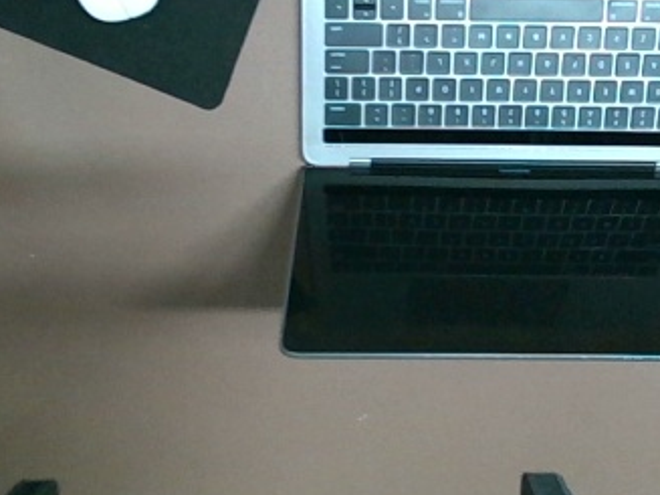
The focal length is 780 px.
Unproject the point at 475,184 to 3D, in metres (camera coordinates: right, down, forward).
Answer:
(0.101, -0.044, 0.540)

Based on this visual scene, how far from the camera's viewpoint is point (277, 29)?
21.20 inches

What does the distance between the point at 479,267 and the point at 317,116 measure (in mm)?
172

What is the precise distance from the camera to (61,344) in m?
0.610

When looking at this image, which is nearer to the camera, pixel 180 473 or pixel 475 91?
pixel 475 91

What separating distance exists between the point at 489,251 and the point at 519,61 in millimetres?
153

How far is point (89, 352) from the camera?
61.2 centimetres

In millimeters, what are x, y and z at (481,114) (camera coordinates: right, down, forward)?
(107, -94, 547)

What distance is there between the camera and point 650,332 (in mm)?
397

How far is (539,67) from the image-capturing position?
536mm

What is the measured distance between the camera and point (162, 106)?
1.824ft

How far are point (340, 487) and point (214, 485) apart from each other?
101 millimetres

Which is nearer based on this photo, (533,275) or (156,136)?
(533,275)

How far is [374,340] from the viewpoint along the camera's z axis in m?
0.394

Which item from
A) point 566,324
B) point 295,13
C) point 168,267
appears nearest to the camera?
point 566,324

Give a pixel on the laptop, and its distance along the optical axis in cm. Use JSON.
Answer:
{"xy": [529, 91], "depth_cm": 54.1}

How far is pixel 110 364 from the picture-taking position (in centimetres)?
61.4

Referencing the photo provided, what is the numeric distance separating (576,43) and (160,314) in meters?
0.362
